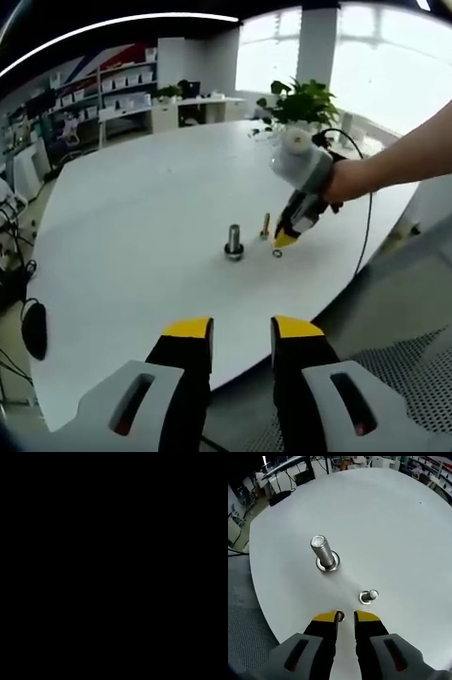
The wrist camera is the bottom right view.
In terms of distance to the camera, between the large threaded stud at <323, 552> and the white round table at <395, 526> the larger belongs to the white round table.
The direct distance between the large threaded stud at <323, 552> and the white round table at <395, 526> works out to 17.6 centimetres.
Measured from the camera, pixel <411, 597> is 12.7 centimetres away.
